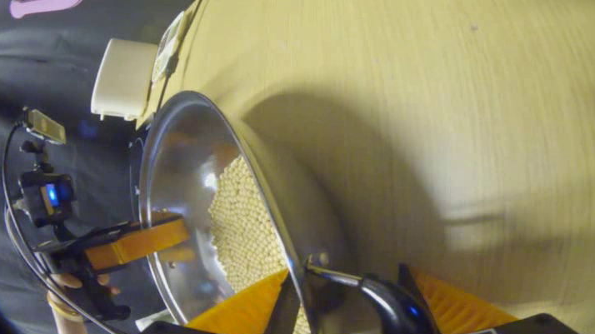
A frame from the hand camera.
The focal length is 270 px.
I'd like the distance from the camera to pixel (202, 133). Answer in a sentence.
That's 25.2 cm.
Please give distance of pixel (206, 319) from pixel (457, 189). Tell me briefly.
About 13.6 cm apart.
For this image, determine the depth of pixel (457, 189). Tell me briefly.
About 11.9 cm.
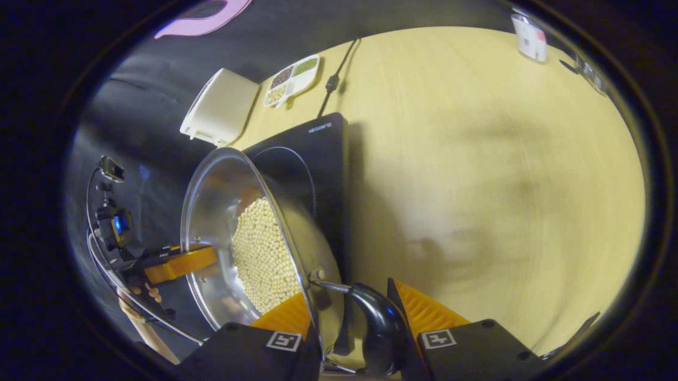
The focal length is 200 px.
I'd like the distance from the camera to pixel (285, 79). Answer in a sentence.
That's 40.6 cm.
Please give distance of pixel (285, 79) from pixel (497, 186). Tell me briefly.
About 50.5 cm apart.
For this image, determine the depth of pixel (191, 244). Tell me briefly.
About 25.1 cm.
